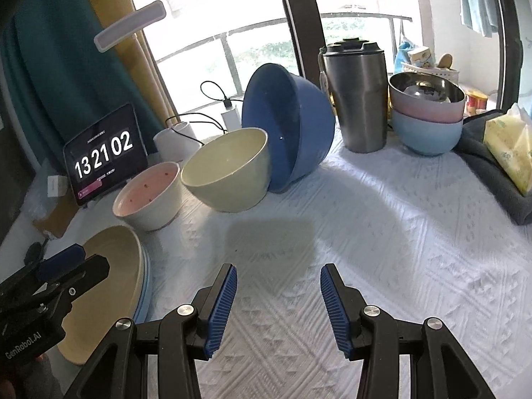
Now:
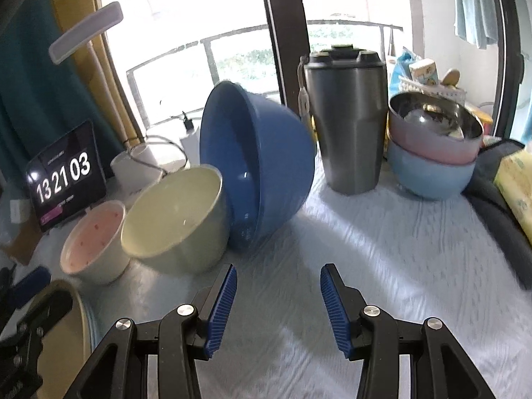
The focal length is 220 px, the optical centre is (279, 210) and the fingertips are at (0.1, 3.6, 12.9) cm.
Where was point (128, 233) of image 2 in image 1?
[187, 176]
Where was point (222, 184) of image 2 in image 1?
[267, 139]
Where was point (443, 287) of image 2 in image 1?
[441, 212]
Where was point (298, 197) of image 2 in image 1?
[322, 151]
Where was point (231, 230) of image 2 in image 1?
[272, 176]
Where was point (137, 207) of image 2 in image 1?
[193, 160]
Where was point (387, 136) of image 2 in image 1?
[389, 106]
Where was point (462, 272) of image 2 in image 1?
[456, 204]
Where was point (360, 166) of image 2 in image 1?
[370, 128]
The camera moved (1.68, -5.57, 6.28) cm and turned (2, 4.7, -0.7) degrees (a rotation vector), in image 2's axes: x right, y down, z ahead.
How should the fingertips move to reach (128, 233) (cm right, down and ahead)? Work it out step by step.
In image 1: (187, 176)
Lens distortion: too large to triangulate
Estimated depth ≈ 18.2 cm
Right of the camera ≈ -15.1 cm
Down from the camera ≈ 2.3 cm
From the fingertips = (right, down, depth) - fingertips = (-15.1, 2.3, 18.2) - (0.1, 3.6, 12.9) = (-15.2, -1.3, 5.3) cm
If I closed now, would that point be between the fingertips? no
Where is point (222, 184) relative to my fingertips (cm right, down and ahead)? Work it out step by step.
In image 1: (267, 139)
Lens distortion: too large to triangulate
Estimated depth ≈ 18.4 cm
Right of the camera = (x - centre x) * depth / focal length = (222 - 279) * 18.4 / 220 = -4.8 cm
Down from the camera = (y - centre y) * depth / focal length = (184 - 210) * 18.4 / 220 = -2.2 cm
From the fingertips = (right, down, depth) - fingertips = (-4.8, -2.2, 18.4) - (0.1, 3.6, 12.9) = (-4.9, -5.8, 5.5) cm
If I closed now, would that point be between the fingertips? no
